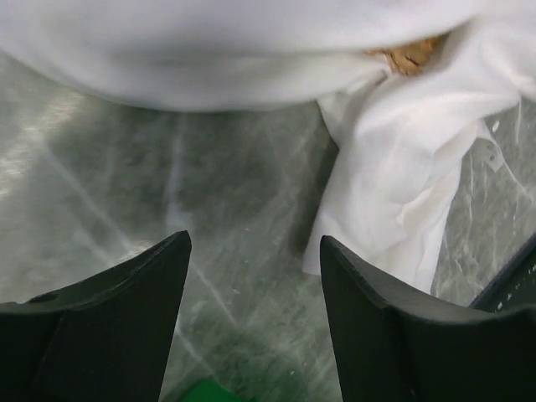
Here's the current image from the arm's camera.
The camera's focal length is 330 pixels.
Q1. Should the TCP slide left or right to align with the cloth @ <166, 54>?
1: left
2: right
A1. 1

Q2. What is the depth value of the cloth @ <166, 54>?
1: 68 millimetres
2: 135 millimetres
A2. 2

